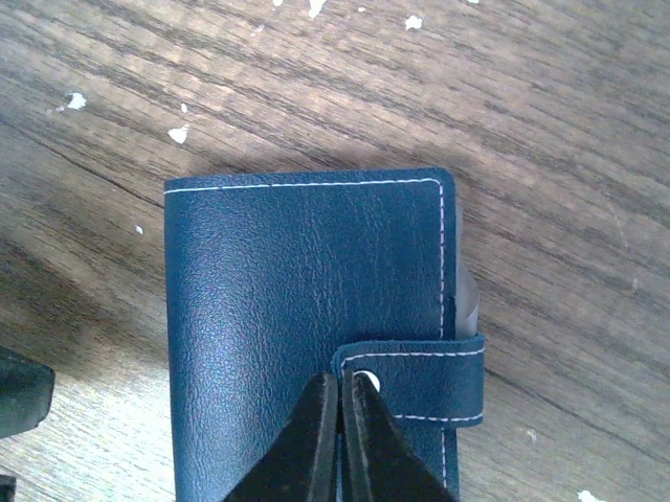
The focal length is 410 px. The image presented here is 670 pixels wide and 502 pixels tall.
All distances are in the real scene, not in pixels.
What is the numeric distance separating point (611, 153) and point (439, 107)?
0.159ft

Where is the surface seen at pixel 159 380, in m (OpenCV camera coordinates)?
(-0.052, 0.039, 0.123)

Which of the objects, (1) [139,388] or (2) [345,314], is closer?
(2) [345,314]

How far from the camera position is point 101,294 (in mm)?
123

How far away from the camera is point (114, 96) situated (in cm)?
12.0

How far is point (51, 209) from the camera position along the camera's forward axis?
0.403 ft

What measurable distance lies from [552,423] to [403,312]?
5.9 centimetres

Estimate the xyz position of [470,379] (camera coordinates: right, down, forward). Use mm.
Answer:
(33, 31, 98)

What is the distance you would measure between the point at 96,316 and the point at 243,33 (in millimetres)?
95

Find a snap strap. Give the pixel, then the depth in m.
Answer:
(419, 382), 0.097 m

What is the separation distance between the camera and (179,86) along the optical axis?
11.8 cm

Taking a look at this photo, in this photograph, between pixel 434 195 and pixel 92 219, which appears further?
pixel 92 219

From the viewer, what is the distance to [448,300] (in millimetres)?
98

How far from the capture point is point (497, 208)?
11.3cm

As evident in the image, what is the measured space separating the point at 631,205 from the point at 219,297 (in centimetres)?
11.3

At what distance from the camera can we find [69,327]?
0.124 meters

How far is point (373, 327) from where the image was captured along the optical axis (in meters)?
0.099
